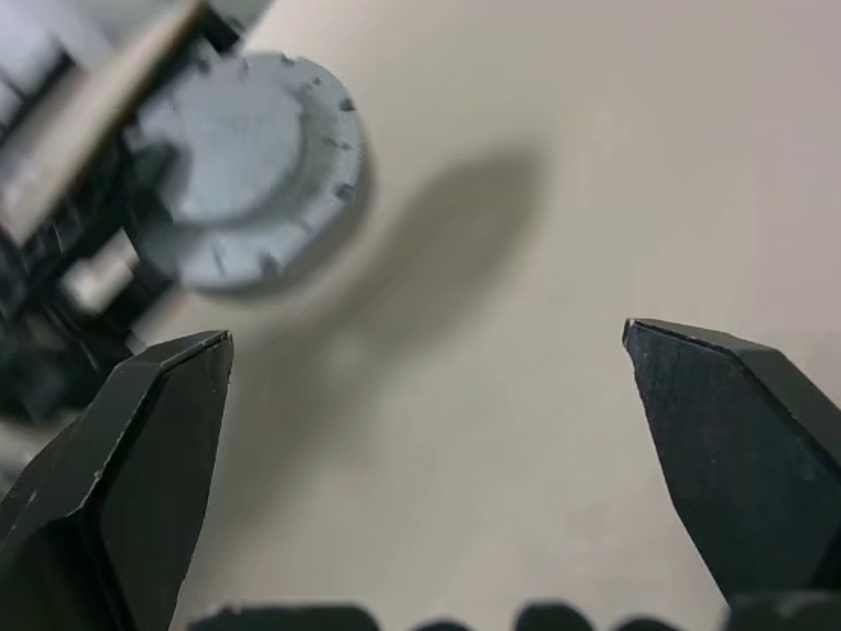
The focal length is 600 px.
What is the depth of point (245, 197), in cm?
16.0
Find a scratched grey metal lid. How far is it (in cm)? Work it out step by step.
Position in the image: (264, 125)
Opposite edges: (174, 168), (359, 177)
Size in the image = √((359 − 174)² + (177 − 168)²) = 185 px
Real size ≈ 5.3 cm
Distance = focal length × real size / size in the image = 600 × 5.3 / 185 = 17.2 cm
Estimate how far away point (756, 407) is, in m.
0.070
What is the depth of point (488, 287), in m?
0.208
